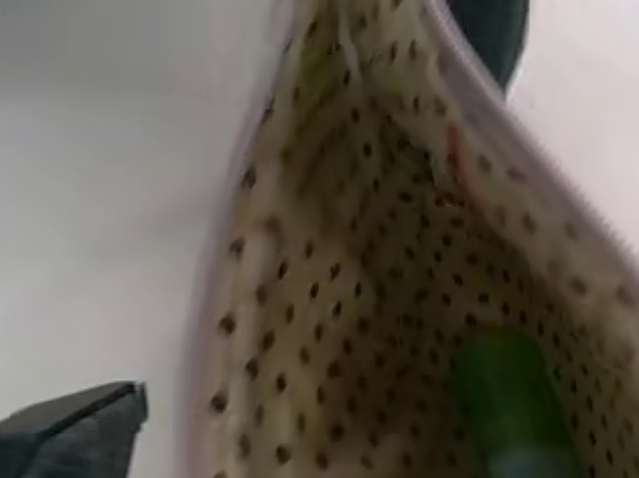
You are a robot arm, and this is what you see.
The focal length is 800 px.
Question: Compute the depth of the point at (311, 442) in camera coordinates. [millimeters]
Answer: Around 187mm.

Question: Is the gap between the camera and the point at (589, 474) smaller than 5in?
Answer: no

